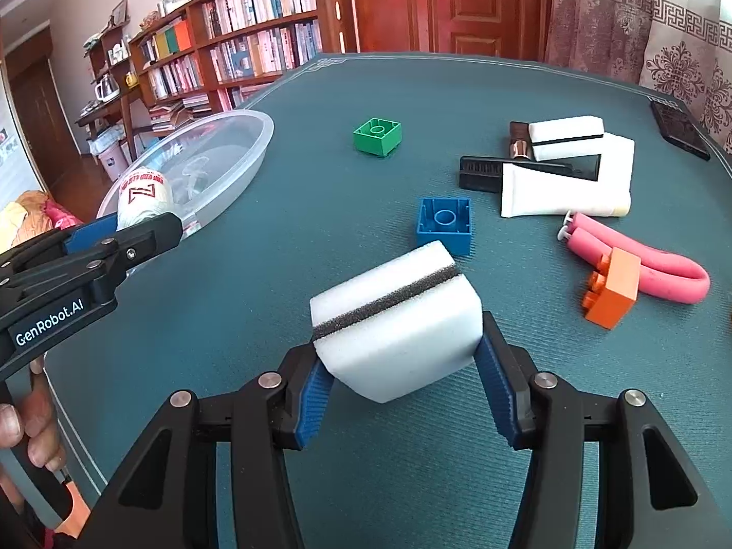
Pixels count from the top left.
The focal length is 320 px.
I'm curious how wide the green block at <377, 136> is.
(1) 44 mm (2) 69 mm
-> (1)
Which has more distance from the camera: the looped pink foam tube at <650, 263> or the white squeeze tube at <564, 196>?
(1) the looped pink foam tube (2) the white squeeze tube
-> (2)
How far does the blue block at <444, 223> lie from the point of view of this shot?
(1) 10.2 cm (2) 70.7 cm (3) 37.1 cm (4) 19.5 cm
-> (4)
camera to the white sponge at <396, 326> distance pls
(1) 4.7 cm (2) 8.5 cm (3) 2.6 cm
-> (2)
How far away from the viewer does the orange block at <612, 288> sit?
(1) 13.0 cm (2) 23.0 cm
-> (1)
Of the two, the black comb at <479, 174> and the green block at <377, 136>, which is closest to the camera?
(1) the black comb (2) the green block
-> (1)
